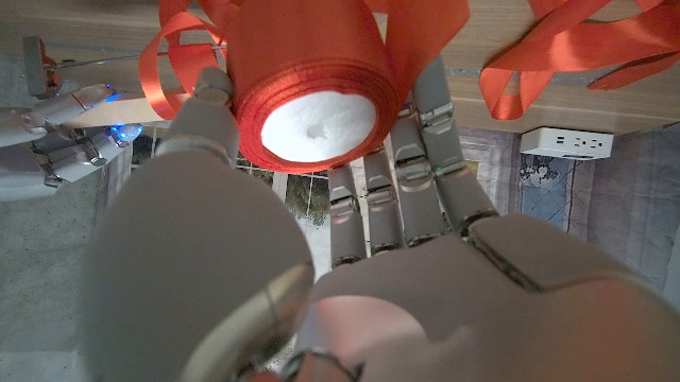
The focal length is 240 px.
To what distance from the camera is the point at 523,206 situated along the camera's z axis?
58.8cm

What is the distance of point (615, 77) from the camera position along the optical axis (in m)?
0.31

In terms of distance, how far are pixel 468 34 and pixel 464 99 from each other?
0.631 ft

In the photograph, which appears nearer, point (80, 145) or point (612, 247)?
point (80, 145)

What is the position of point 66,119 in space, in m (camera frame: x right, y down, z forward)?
(-0.262, -0.070, 0.231)

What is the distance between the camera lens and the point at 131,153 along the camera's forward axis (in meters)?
0.78

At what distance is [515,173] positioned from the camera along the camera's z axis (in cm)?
59.7

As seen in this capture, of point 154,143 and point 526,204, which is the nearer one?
point 526,204

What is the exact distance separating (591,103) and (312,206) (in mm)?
587

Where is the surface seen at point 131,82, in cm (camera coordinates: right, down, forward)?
(-57.8, -30.0, 67.0)

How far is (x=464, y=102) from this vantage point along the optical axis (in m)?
0.47

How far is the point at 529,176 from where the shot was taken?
593 millimetres

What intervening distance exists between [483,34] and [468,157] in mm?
379

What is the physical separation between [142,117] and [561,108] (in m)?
0.66

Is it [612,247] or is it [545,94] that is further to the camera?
[612,247]

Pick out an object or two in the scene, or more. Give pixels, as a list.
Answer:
- ribbon spool (308, 90)

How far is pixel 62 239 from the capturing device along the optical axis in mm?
774

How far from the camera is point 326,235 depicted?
2.157ft
